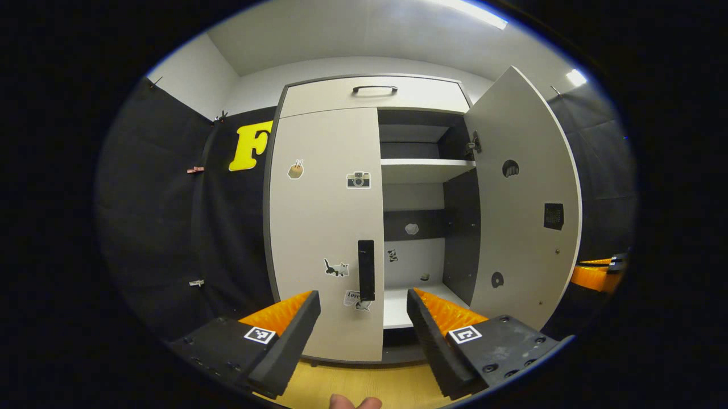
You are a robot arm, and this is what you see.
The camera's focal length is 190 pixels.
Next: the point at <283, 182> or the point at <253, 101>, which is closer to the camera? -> The point at <283, 182>.
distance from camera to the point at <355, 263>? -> 35.7 centimeters.
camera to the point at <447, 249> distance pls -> 59.1 centimeters.
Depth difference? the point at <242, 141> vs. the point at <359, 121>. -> 39.3 centimeters.
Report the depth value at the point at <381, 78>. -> 39.2 centimeters.
